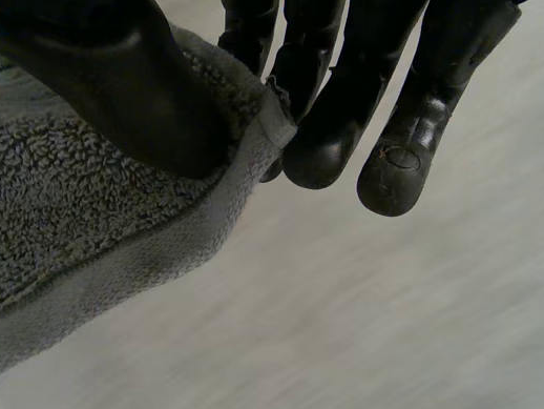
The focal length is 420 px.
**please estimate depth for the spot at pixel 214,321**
53.4 cm.

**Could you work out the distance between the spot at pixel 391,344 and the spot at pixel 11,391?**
49.6 cm.

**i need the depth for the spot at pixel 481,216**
57.9 cm.

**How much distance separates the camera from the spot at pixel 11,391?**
50.4 cm.

